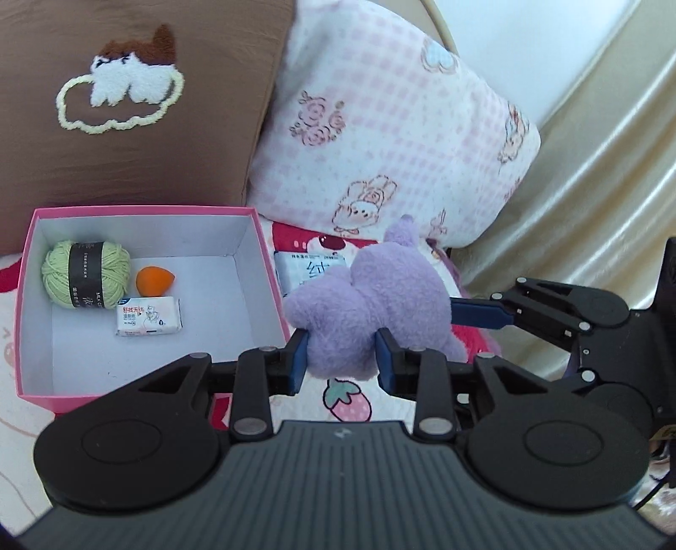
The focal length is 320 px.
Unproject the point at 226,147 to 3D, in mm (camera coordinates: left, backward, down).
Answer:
(141, -355, -140)

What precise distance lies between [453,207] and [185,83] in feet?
1.844

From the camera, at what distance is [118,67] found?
0.222 metres

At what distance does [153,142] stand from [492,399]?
372 mm

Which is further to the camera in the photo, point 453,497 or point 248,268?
point 248,268

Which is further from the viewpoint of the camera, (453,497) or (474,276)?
(474,276)

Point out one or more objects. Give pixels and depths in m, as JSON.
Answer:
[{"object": "pink box", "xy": [211, 296], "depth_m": 0.399}, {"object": "purple plush toy", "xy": [368, 305], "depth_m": 0.162}]

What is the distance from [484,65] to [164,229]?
725 millimetres

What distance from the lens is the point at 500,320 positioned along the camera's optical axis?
17.5 centimetres

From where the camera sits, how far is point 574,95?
0.658 meters

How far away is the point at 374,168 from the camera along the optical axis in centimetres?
49.6

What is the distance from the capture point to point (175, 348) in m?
0.336

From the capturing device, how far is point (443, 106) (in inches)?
17.51

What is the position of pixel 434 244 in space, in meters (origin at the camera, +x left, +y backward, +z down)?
(-0.222, -0.723, -0.039)

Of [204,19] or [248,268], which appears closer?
[204,19]

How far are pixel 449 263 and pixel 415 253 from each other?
0.557 meters

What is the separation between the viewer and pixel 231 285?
423 millimetres

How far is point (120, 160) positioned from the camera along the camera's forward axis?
0.912 ft
